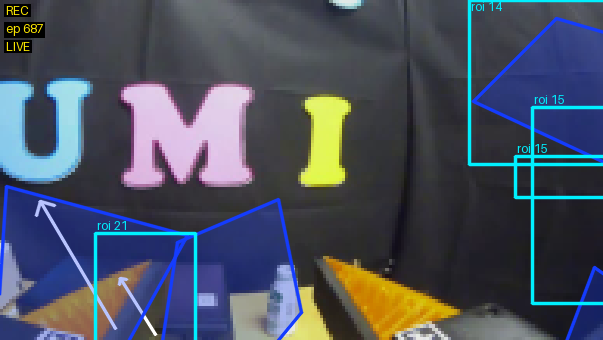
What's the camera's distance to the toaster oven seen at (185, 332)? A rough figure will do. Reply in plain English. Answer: The toaster oven seen at (185, 332) is at a depth of 0.38m.
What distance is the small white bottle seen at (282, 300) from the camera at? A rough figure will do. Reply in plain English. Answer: From where the picture was taken, the small white bottle seen at (282, 300) is about 0.60m away.
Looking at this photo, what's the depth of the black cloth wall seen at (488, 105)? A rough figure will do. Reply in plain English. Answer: From the viewpoint of this photo, the black cloth wall seen at (488, 105) is 0.95m away.
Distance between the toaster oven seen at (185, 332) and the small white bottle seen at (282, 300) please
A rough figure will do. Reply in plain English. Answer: Straight-line distance, the toaster oven seen at (185, 332) to the small white bottle seen at (282, 300): 0.26m.
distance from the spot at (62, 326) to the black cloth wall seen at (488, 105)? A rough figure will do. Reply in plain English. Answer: distance from the spot at (62, 326) to the black cloth wall seen at (488, 105) is roughly 1.18m
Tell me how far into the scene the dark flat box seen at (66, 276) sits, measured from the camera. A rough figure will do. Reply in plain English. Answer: From the viewpoint of this photo, the dark flat box seen at (66, 276) is 0.46m away.
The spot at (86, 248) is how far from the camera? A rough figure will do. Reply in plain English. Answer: The depth at the spot at (86, 248) is 0.76m.
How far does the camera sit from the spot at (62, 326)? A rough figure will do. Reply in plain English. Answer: The camera sees the spot at (62, 326) at a depth of 0.07m.
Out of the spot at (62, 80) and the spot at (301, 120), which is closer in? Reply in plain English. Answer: Of the spot at (62, 80) and the spot at (301, 120), nearest the camera position is the spot at (62, 80).
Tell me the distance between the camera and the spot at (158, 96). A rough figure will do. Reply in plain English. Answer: The photo places the spot at (158, 96) at a depth of 0.82m.
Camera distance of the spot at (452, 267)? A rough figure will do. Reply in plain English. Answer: Seen from the camera, the spot at (452, 267) lies at a depth of 1.05m.
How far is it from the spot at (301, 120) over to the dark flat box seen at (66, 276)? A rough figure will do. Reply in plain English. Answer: The real-world distance between the spot at (301, 120) and the dark flat box seen at (66, 276) is approximately 0.81m.
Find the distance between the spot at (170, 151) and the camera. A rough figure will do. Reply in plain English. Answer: From where the picture was taken, the spot at (170, 151) is about 0.84m away.
